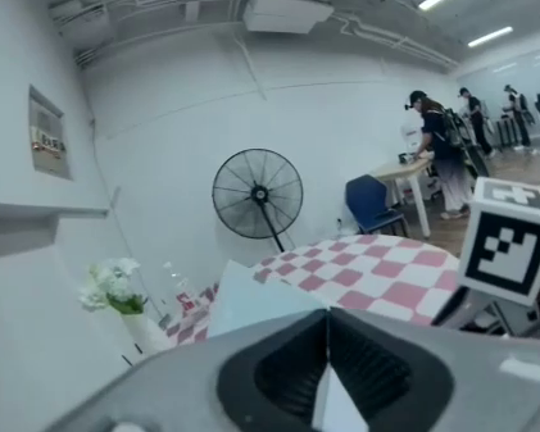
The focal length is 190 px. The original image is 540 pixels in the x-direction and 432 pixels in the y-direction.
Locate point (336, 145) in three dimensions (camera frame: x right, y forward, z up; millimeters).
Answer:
(817, 2267, 910)

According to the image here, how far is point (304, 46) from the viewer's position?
83.69 inches

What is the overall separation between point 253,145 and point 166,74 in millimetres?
1174

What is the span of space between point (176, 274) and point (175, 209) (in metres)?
1.289

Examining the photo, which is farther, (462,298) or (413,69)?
(413,69)

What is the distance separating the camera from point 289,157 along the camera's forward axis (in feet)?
6.797

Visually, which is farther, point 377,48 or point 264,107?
point 377,48

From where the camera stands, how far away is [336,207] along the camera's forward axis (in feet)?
7.398

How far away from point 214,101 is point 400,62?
13.044 ft

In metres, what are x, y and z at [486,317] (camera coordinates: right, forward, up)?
(0.173, 0.086, -0.090)

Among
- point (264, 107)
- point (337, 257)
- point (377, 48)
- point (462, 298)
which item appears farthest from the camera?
point (377, 48)

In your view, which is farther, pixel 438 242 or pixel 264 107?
pixel 264 107

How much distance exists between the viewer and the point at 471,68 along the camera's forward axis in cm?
268.7

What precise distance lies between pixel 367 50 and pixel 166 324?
471.2 cm

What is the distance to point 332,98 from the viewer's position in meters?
2.259

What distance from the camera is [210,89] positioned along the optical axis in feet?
5.970

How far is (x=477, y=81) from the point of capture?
8.809 ft

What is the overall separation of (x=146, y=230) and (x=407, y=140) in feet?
12.845

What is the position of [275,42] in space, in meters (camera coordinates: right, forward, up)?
(-0.063, 2.005, 2.190)

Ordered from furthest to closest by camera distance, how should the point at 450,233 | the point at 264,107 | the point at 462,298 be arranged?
the point at 264,107 → the point at 450,233 → the point at 462,298

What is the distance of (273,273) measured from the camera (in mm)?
729

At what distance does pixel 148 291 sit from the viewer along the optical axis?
5.147 feet

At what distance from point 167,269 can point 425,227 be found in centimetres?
207.1
